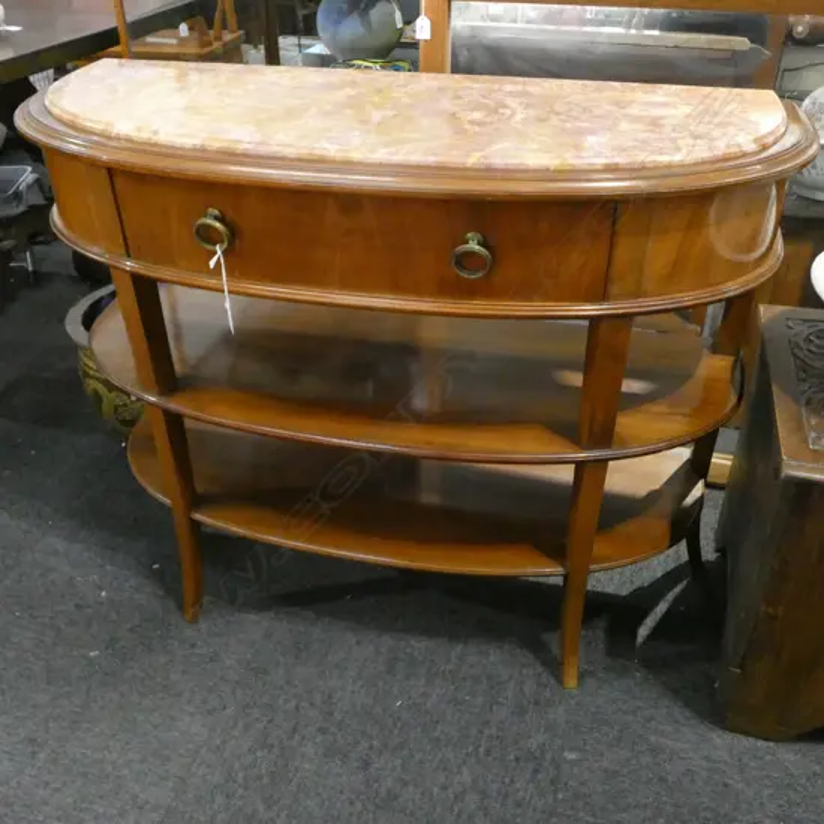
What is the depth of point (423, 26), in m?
1.53
